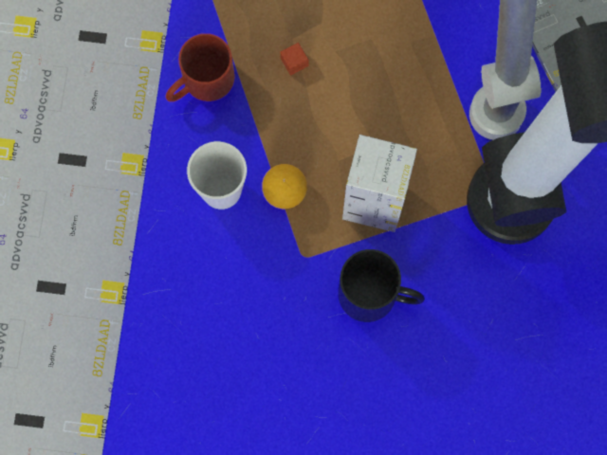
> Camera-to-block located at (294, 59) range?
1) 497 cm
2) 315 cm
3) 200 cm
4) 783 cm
3
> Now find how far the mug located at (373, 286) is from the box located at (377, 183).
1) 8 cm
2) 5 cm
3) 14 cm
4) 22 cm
4
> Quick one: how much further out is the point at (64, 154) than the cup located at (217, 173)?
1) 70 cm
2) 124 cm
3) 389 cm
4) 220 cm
1
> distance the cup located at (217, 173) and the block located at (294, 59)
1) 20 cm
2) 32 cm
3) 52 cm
1
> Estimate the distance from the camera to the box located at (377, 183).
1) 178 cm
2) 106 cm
1
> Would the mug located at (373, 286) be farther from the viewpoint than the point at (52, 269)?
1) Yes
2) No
2
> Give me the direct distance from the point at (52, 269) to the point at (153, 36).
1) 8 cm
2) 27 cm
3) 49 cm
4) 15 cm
3
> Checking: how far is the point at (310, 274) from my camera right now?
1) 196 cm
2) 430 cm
1
